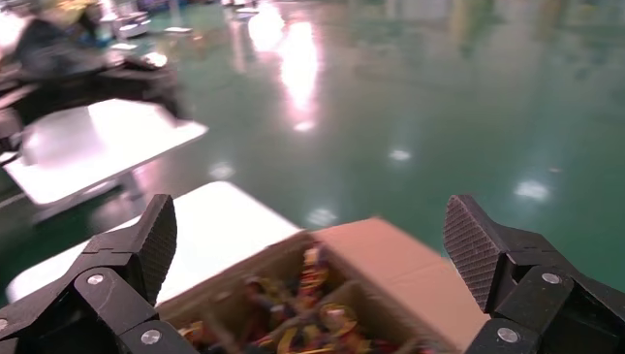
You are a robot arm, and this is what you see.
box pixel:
<411, 267>
